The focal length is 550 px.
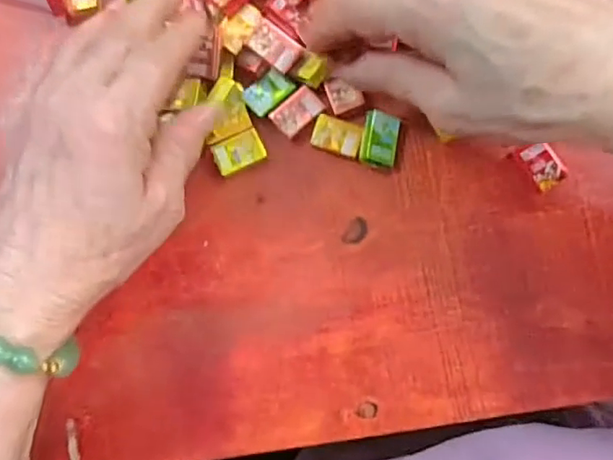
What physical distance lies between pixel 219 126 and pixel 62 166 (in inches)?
3.60

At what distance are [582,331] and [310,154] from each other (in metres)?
0.160

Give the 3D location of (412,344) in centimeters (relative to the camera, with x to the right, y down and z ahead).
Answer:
(5.2, 5.7, 27.3)

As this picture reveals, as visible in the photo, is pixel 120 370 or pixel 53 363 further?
pixel 120 370

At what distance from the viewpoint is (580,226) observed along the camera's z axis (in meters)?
0.272

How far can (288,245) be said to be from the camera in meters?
0.284

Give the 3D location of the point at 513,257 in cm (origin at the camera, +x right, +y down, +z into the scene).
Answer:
(10.3, 1.4, 27.3)

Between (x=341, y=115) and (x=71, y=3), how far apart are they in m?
0.159

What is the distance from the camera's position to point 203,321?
0.283 m

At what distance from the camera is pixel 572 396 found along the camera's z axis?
0.267 metres

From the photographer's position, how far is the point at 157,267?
28.4 cm

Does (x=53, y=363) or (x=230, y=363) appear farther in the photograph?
(x=230, y=363)

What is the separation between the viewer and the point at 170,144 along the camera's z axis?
0.236 m

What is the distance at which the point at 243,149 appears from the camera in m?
0.280

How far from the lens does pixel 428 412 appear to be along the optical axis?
10.62 inches

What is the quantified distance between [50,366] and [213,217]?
11.1cm

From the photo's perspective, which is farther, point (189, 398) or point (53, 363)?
point (189, 398)

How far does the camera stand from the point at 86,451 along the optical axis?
0.276m

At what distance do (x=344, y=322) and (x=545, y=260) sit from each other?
10.4 centimetres

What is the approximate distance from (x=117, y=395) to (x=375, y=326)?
13.6 centimetres

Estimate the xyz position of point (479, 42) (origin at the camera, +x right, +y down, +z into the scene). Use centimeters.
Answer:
(5.9, -6.4, 18.8)
